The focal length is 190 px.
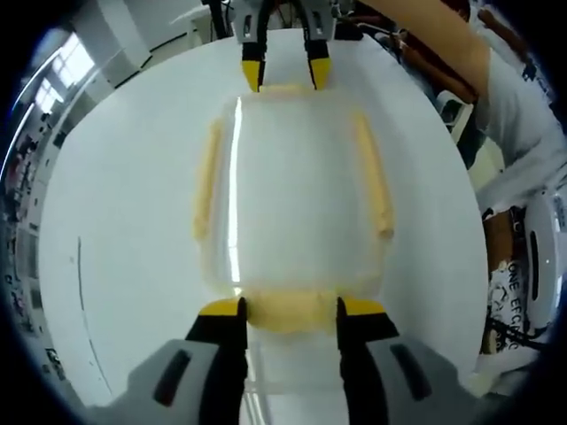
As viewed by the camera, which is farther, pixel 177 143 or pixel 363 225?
pixel 177 143

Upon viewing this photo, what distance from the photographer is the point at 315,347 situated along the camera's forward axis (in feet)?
0.373

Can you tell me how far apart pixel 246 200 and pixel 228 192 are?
1.9 cm

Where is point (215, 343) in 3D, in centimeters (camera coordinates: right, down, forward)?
(-3.0, 5.5, 5.9)

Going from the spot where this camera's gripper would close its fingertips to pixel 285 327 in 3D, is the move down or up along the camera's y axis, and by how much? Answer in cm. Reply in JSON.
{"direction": "down", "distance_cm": 2.5}

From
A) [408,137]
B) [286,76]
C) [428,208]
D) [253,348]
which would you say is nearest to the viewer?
[253,348]

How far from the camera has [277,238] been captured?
0.456ft

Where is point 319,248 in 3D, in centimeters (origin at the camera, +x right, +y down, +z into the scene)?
(2.3, 2.7, 13.6)

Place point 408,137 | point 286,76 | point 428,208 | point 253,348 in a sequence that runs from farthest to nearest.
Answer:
1. point 286,76
2. point 408,137
3. point 428,208
4. point 253,348

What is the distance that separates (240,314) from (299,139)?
0.149 m

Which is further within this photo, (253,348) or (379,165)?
(379,165)

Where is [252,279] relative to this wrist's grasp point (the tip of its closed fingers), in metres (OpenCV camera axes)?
(-0.023, 0.000, 0.006)

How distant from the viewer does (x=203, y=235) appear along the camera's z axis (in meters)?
0.143

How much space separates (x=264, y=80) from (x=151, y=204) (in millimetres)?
202

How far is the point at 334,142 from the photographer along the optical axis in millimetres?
162

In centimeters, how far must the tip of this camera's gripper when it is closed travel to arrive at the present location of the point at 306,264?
2.1

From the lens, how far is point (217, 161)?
0.163 metres

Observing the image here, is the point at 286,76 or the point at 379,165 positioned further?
the point at 286,76

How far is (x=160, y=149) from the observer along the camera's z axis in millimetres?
175

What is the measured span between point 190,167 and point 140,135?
0.135 metres

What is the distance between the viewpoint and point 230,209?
148 mm

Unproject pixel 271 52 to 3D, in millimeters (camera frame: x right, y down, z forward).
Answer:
(-28, -265, 226)

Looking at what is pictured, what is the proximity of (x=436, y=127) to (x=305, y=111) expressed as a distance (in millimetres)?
179

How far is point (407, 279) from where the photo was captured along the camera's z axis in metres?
0.124

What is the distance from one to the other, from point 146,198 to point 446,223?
1.016 feet

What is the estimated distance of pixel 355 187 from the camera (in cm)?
14.9

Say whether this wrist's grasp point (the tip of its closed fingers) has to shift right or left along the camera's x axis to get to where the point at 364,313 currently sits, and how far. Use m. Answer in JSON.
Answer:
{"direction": "right", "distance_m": 0.041}
